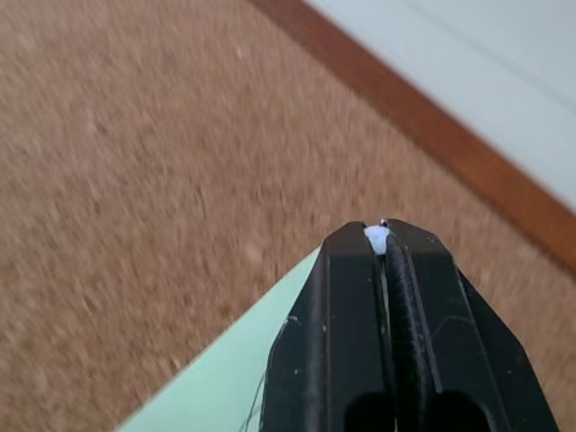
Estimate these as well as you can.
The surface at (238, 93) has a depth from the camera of 167 mm.
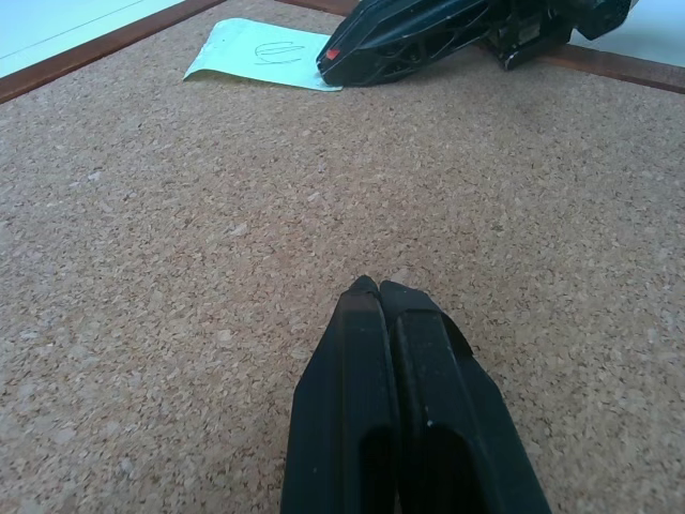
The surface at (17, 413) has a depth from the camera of 92 mm.
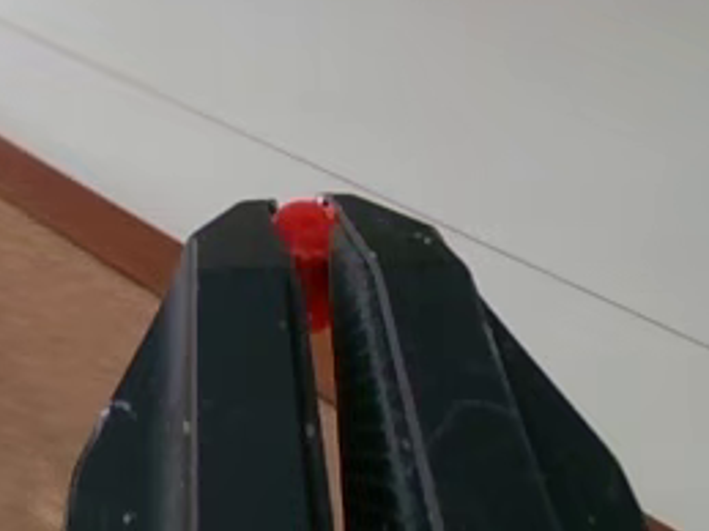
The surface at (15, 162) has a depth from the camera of 312 mm.
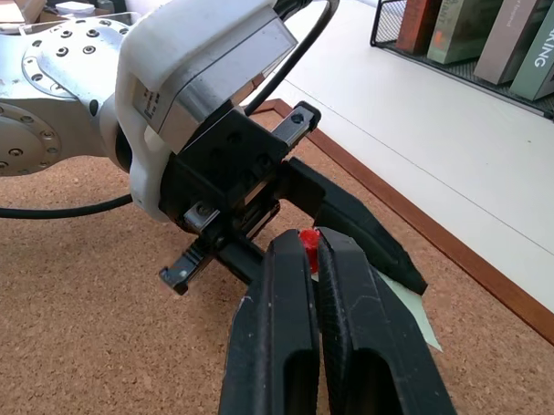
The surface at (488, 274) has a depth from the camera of 219 mm.
